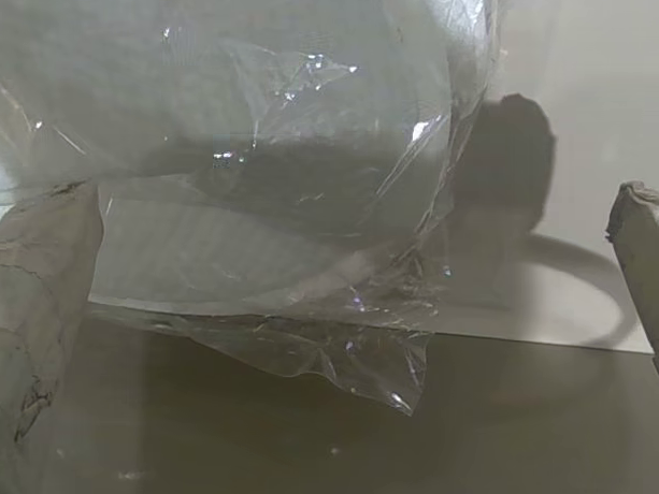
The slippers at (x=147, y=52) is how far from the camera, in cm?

Approx. 14.0 cm

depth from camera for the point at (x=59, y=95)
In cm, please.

Approx. 14.2 cm

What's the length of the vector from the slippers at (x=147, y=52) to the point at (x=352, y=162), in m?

Approx. 0.047 m

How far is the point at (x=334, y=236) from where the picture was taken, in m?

Approx. 0.149 m

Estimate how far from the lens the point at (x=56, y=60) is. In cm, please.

Approx. 14.0 cm

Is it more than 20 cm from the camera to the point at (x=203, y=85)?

No

